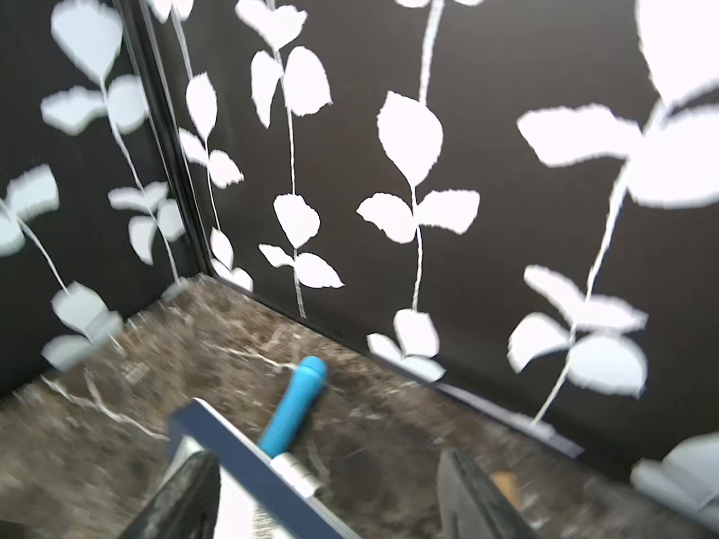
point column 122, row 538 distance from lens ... 6.0 cm.
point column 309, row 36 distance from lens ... 40.9 cm.
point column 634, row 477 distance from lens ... 46.4 cm.
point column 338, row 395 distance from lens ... 55.1 cm.
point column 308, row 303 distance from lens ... 67.0 cm.
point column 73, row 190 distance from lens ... 54.7 cm.
